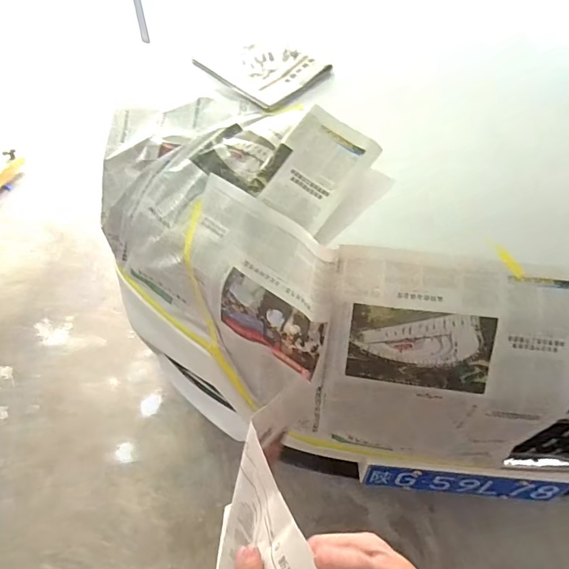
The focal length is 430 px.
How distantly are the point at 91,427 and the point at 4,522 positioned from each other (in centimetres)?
37.9

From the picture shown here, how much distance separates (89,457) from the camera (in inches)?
59.58

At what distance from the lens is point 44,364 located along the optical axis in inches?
72.34

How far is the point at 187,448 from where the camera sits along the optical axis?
1.546m

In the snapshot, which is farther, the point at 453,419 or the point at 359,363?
the point at 453,419

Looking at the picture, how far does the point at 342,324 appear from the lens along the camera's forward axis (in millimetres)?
701

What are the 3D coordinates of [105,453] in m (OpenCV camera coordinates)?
(-0.646, 0.608, 1.523)

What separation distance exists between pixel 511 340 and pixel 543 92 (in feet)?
2.930

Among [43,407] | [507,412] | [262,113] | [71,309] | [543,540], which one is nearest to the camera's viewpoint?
[507,412]

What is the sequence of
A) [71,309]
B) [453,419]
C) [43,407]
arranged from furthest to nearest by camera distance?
[71,309] > [43,407] > [453,419]

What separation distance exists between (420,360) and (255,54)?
0.778 meters

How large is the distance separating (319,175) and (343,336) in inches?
11.01

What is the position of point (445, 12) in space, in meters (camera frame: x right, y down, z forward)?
(0.521, -0.884, 1.439)

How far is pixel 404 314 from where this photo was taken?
684 millimetres

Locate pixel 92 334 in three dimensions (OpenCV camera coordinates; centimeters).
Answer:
(-87.8, 22.9, 194.3)

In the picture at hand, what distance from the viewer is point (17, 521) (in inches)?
54.01

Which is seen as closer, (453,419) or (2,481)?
(453,419)

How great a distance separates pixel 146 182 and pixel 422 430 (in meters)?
0.742

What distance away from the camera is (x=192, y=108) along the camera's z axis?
3.067 ft

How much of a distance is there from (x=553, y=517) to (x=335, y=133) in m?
1.346

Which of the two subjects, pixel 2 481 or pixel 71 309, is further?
pixel 71 309

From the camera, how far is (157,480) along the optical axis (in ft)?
4.879

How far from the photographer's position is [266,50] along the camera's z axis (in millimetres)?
1008
